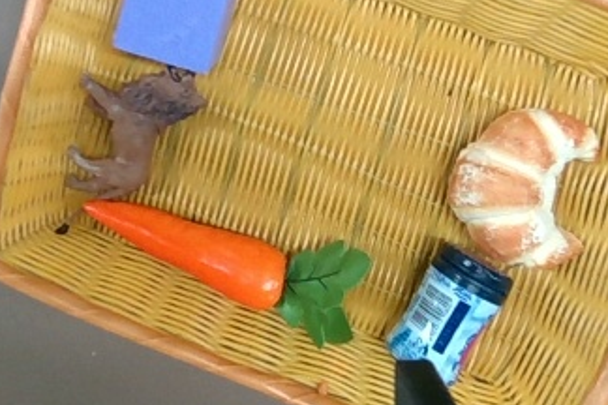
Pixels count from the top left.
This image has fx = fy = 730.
To line the gripper up with the brown basket at (383, 38), it needs to move 11.3 cm right.
Seen from the wrist camera, the croissant at (509, 171) is offset from the fingertips by 17.7 cm right.
Looking through the camera, the croissant at (509, 171) is about 42.6 cm away.
In the gripper's frame, the brown basket at (383, 38) sits relative to its pointing line, up or down, at 6.9 cm up.
The fingertips would draw even with the brown basket at (383, 38) after a forward move of 32.0 cm.
